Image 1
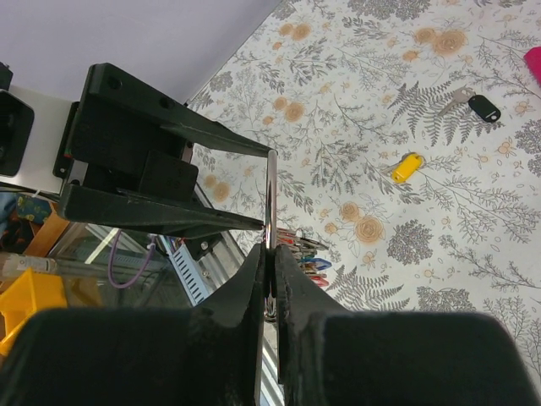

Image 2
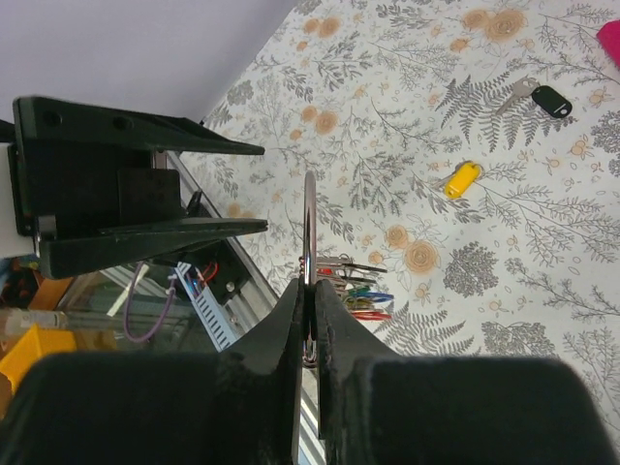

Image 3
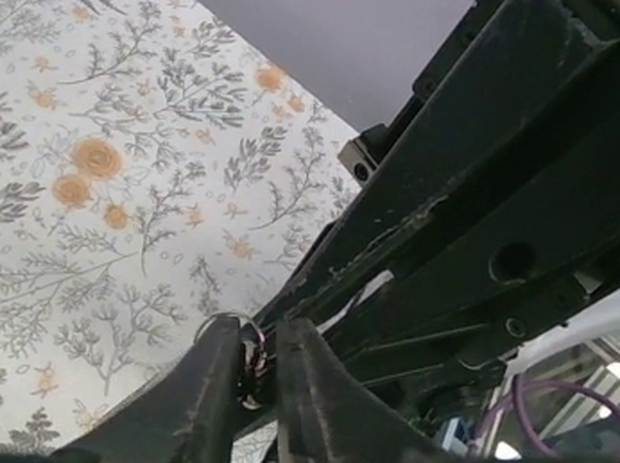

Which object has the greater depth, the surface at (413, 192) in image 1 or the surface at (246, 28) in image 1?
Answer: surface at (246, 28) in image 1
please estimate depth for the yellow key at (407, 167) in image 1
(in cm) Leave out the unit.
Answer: 47.2
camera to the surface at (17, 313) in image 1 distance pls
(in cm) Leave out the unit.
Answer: 77.0
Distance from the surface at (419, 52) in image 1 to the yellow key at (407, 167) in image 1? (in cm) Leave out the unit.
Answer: 19.8
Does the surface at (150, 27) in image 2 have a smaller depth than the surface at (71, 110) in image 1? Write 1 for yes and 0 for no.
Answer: 0
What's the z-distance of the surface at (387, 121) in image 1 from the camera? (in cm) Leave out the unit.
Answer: 51.3
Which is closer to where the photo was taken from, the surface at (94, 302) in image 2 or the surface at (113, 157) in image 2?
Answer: surface at (113, 157) in image 2
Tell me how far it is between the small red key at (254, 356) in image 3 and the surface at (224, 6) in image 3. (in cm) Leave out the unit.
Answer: 67.8
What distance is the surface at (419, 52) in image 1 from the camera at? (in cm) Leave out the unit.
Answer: 51.9
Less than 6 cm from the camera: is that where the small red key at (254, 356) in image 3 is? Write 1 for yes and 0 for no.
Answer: 0
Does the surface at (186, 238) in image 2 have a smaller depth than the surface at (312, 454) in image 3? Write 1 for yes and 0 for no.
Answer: 0
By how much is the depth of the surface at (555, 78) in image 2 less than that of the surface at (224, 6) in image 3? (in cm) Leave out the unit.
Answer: 34.3
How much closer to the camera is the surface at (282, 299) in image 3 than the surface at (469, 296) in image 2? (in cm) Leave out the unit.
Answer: 26.1
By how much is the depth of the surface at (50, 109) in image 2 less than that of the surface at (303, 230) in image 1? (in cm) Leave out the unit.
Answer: 34.1
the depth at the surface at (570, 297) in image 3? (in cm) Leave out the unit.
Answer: 17.3
